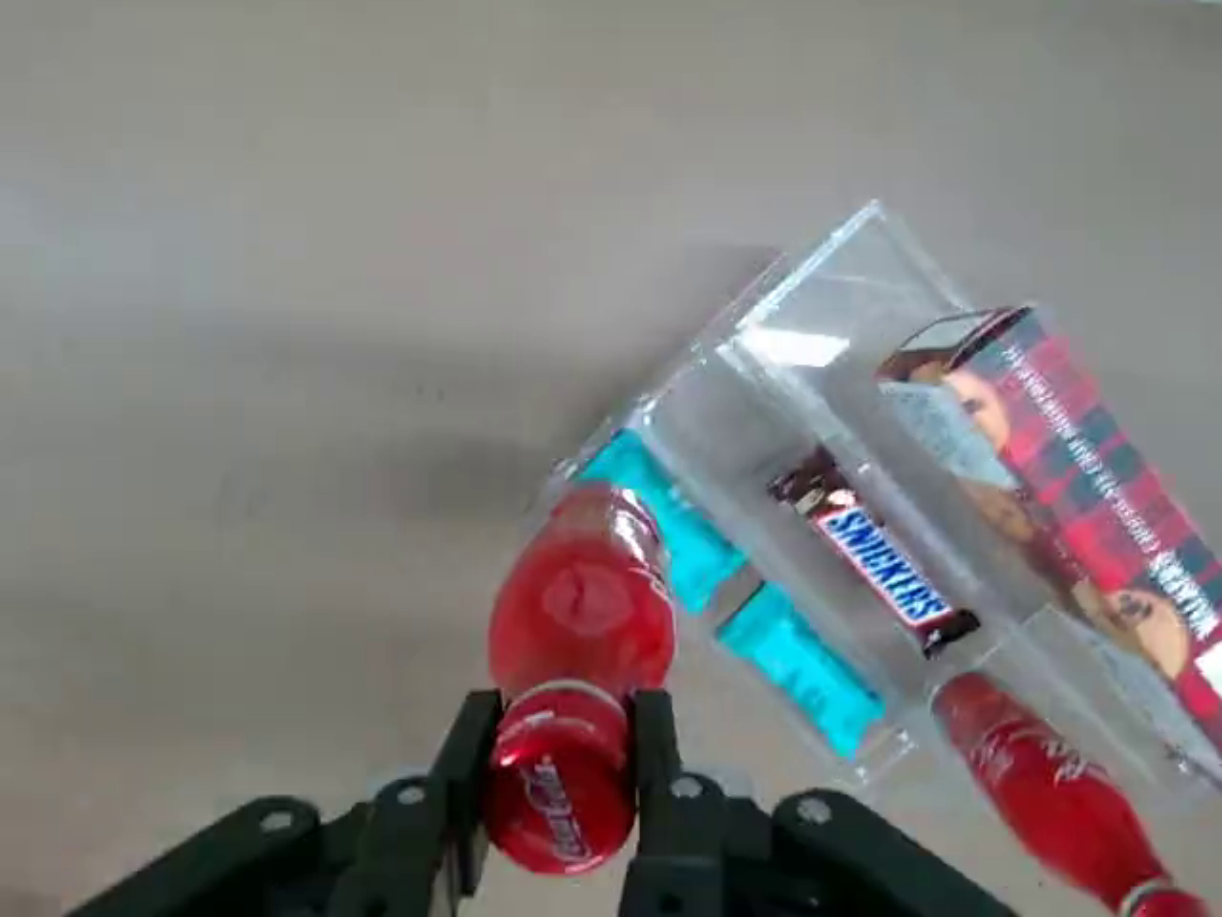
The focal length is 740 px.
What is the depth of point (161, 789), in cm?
56.3
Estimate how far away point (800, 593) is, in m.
0.50
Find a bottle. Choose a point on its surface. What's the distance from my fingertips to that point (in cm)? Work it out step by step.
Where the fingertips would meet: pixel (572, 721), depth ≈ 15.6 cm
Bottle: pixel (583, 612), depth ≈ 17.2 cm
Ahead = object depth - fingertip depth = 17.2 - 15.6 = 1.6 cm
Right of the fingertips ≈ 0.2 cm
Down from the fingertips ≈ -2.0 cm
Distance = sqrt(ahead^2 + right^2 + down^2) = sqrt(1.6^2 + 0.2^2 + (-2.0)^2) = 2.6 cm
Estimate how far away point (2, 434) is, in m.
0.52
